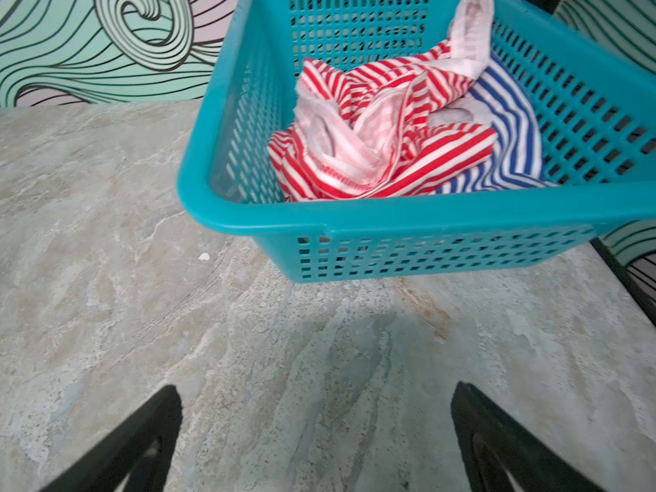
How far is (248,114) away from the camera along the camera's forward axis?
0.192m

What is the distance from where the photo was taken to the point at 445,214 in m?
0.107

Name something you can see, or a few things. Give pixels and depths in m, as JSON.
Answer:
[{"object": "basket", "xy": [421, 215], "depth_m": 0.106}]

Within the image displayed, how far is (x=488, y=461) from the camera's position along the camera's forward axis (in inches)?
2.60

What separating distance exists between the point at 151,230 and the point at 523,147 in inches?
11.72

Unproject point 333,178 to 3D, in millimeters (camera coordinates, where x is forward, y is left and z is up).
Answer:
(174, -4, 40)

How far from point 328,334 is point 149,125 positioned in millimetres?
327

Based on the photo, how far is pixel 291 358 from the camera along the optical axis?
17.6 centimetres

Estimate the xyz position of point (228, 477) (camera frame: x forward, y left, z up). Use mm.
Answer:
(142, 51, -111)

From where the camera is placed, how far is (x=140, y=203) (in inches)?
9.94

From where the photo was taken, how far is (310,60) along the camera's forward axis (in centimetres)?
25.5

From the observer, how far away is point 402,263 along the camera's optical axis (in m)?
0.180

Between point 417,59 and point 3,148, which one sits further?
point 3,148

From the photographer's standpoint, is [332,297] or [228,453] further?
[332,297]

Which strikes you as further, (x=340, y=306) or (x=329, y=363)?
(x=340, y=306)

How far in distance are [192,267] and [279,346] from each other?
9.3 centimetres

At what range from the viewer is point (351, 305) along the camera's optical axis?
0.651 ft

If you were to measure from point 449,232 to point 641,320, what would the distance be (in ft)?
0.646
